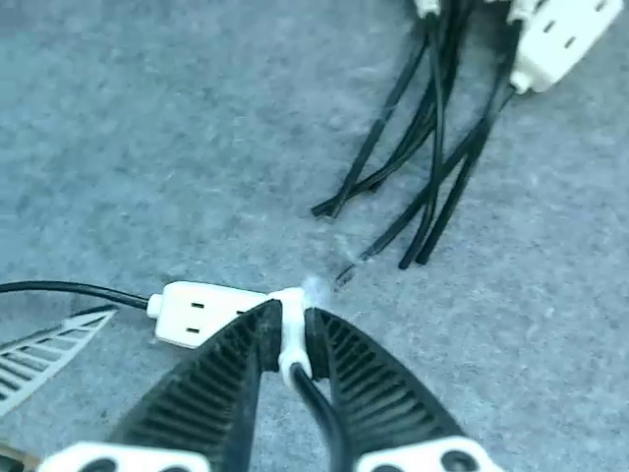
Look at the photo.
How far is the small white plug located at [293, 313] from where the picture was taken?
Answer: The estimated depth of the small white plug located at [293, 313] from the camera is 0.137 m.
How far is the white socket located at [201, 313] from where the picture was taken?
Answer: The estimated depth of the white socket located at [201, 313] from the camera is 0.216 m.
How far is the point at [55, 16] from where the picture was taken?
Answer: The estimated depth of the point at [55, 16] from the camera is 0.236 m.
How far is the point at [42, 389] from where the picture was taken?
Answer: The estimated depth of the point at [42, 389] from the camera is 0.238 m.
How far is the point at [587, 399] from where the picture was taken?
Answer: The estimated depth of the point at [587, 399] from the camera is 0.222 m.
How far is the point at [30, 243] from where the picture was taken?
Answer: The estimated depth of the point at [30, 243] from the camera is 0.239 m.
